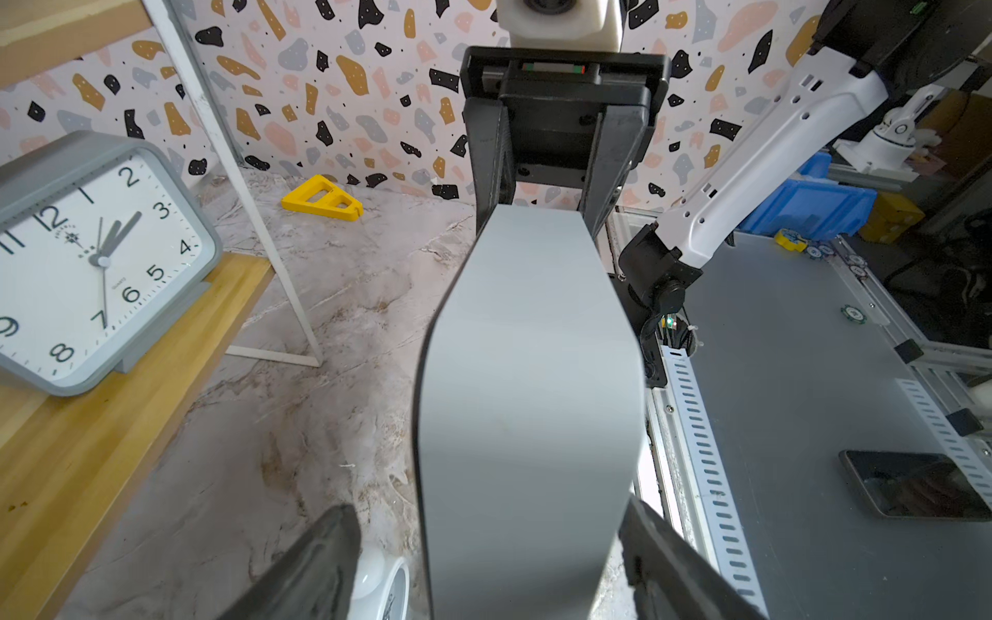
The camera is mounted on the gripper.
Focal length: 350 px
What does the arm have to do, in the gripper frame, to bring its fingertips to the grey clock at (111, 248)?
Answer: Left: 24.3 cm, up: 2.7 cm, forward: 15.7 cm.
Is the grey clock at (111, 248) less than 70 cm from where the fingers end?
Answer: Yes.
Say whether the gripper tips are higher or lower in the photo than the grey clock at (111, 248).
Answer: Lower.
